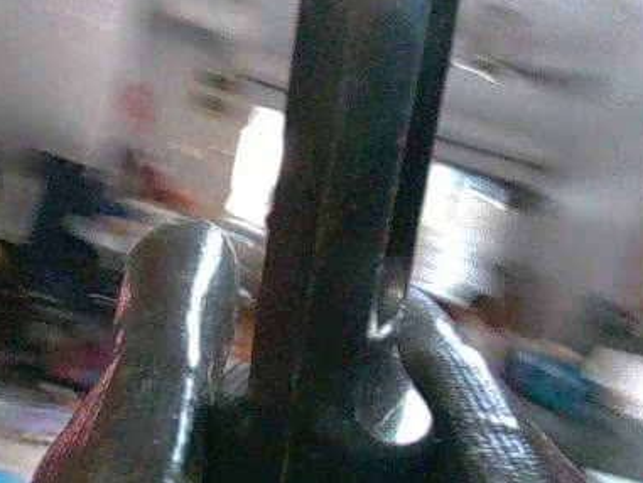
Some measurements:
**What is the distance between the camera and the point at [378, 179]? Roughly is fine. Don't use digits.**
fifty-nine millimetres

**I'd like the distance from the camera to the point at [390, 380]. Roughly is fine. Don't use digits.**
sixty-two millimetres

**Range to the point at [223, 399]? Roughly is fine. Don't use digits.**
sixty-four millimetres

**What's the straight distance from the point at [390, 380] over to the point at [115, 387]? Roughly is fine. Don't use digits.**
twenty-six millimetres

